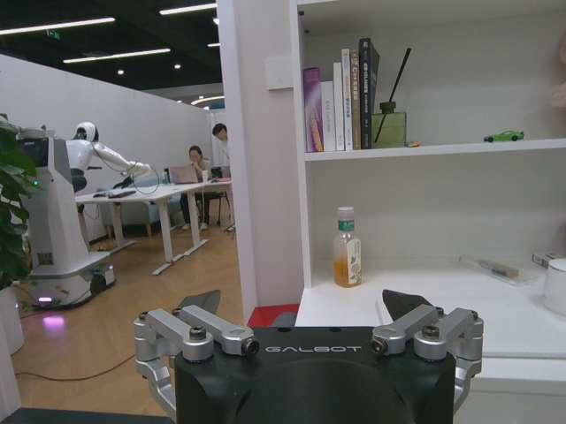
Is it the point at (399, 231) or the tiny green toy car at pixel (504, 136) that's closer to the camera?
The tiny green toy car at pixel (504, 136)

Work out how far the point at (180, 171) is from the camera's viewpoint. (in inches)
Roughly 190.6 inches

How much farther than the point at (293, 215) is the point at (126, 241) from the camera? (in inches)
Roughly 129.7 inches

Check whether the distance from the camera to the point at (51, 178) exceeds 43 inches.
Yes

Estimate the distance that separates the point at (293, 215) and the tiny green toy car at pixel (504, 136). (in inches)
Roughly 24.1 inches

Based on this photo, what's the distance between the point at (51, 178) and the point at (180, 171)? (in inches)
Roughly 94.5 inches

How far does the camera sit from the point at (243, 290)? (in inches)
Roughly 46.6 inches

